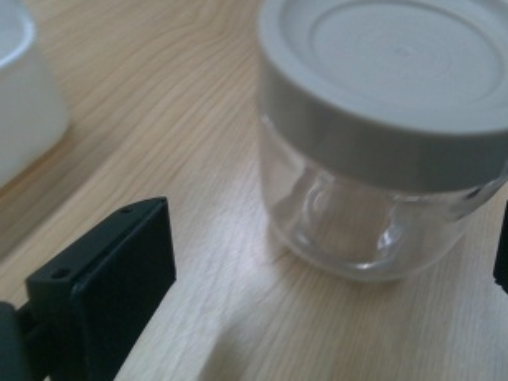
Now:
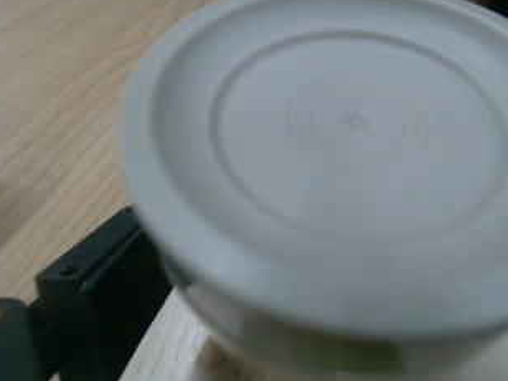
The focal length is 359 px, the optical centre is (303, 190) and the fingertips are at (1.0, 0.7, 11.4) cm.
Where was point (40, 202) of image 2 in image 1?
[119, 143]
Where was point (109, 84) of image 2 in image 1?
[168, 56]
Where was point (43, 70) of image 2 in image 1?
[110, 42]
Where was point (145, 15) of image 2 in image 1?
[194, 3]
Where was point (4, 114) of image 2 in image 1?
[81, 75]
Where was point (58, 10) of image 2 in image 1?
out of view
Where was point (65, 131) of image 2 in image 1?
[133, 91]
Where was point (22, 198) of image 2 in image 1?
[103, 140]
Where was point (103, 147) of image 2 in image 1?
[167, 104]
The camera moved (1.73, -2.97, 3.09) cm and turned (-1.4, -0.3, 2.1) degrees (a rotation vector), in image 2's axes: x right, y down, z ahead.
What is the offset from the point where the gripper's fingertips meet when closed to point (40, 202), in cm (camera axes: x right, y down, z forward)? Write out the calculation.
In image 1: (119, 143)
Lens distortion: small
With the camera's turn undone = (119, 143) rotated by (1.4, 0.3, -2.1) degrees = (119, 141)
Disparity in x = 119 - 40 = 79 px
Pixels from centre = 119 - 303 = -184 px
Depth = (focal length * move right - pixels from centre * move ahead) / disparity = (359 * 1.73 - (-184) * 3.09) / 79 = (621.07 - (-568.56)) / 79 = 1189.63 / 79 = 15.1 cm
Right of the camera = (x - centre x) * depth / focal length = (40 - 303) * 15.1 / 359 = -11.1 cm
Down from the camera = (y - centre y) * depth / focal length = (202 - 190) * 15.1 / 359 = 0.5 cm
From the fingertips = (right, down, depth) - fingertips = (-11.1, 0.5, 15.1) - (1.0, 0.7, 11.4) = (-12.1, -0.2, 3.7) cm
If I closed now, would that point be between the fingertips? no
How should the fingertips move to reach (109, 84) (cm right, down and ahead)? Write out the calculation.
In image 1: (168, 56)
Lens distortion: small
With the camera's turn undone = (168, 56) rotated by (1.4, 0.3, -2.1) degrees = (164, 51)
Disparity in x = 164 - 109 = 55 px
Pixels from centre = 164 - 303 = -139 px
Depth = (focal length * move right - pixels from centre * move ahead) / disparity = (359 * 1.73 - (-139) * 3.09) / 55 = (621.07 - (-429.51)) / 55 = 1050.58 / 55 = 19.1 cm
Right of the camera = (x - centre x) * depth / focal length = (109 - 303) * 19.1 / 359 = -10.3 cm
Down from the camera = (y - centre y) * depth / focal length = (84 - 190) * 19.1 / 359 = -5.6 cm
From the fingertips = (right, down, depth) - fingertips = (-10.3, -5.6, 19.1) - (1.0, 0.7, 11.4) = (-11.3, -6.3, 7.7) cm
If I closed now, would that point be between the fingertips? no
